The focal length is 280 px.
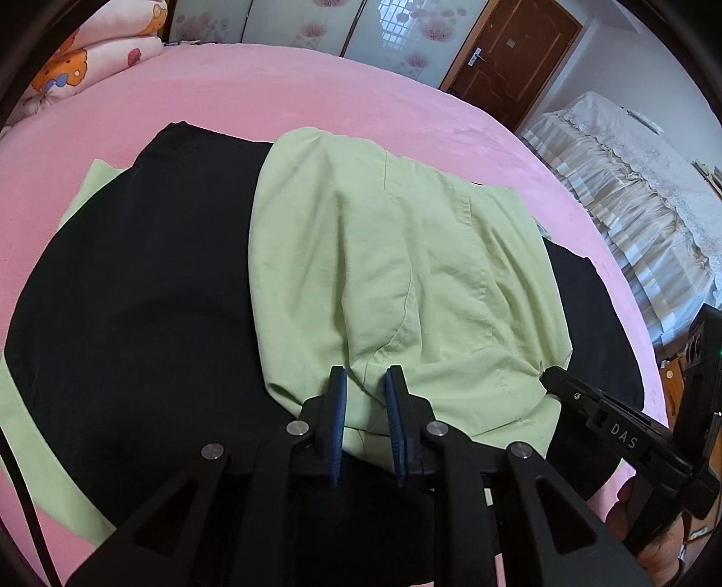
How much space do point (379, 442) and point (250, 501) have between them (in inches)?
2.80

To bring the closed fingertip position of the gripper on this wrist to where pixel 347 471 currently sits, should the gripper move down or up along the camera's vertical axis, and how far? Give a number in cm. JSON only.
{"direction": "down", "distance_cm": 3.4}

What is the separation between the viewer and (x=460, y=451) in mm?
65

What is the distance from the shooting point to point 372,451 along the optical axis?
0.348ft

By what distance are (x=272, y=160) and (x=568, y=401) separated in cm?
25.6

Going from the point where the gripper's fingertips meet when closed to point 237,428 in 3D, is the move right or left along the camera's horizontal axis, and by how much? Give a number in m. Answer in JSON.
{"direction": "left", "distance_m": 0.050}

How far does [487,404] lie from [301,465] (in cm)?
10.2

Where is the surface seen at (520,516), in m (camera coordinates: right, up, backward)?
(0.037, -0.048, -0.041)

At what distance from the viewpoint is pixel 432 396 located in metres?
0.121

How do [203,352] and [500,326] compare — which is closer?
[203,352]

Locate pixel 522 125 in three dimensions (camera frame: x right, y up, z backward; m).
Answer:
(1.622, 1.805, -1.979)

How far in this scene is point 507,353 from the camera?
0.148 meters

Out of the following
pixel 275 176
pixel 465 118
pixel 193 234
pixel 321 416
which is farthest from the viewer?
pixel 465 118

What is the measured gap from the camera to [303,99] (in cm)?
34.2

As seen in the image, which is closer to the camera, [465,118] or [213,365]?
[213,365]

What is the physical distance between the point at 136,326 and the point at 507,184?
1.623ft

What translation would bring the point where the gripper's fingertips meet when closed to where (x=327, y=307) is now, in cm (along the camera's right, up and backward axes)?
(-1.5, 3.4, -0.3)

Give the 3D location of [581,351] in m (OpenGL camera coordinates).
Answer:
(0.200, -0.040, -0.188)

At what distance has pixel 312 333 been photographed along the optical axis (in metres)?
0.128

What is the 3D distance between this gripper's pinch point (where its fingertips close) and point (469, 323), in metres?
0.071

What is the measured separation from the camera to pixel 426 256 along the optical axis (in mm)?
156

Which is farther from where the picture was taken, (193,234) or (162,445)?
(193,234)

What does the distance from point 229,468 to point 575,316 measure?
0.948ft

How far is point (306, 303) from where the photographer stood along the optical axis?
132 millimetres

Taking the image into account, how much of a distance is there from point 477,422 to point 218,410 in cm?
12.0

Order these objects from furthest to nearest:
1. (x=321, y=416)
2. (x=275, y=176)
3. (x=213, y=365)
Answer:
(x=275, y=176), (x=213, y=365), (x=321, y=416)

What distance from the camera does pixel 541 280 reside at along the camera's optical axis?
0.179 m
